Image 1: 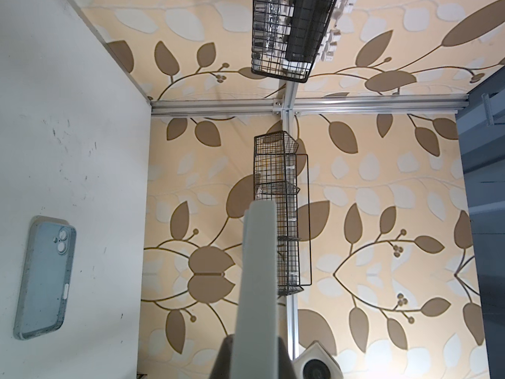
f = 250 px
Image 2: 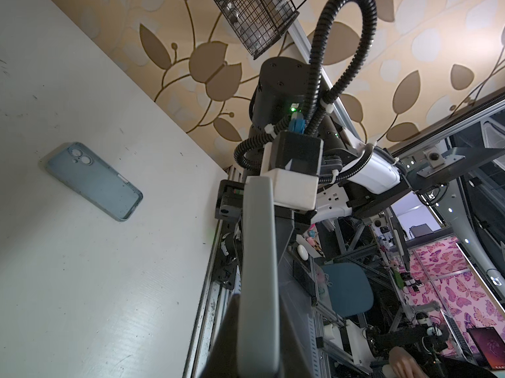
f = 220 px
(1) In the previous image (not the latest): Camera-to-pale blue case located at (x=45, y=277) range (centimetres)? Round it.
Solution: about 37 centimetres
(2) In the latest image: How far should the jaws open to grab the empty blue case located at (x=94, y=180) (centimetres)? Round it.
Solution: about 7 centimetres
